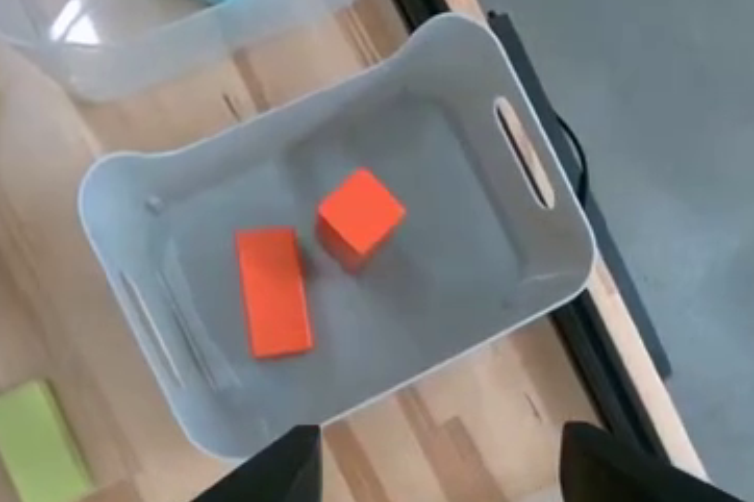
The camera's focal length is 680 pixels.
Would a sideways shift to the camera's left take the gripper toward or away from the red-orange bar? toward
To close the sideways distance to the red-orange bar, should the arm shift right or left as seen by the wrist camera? left
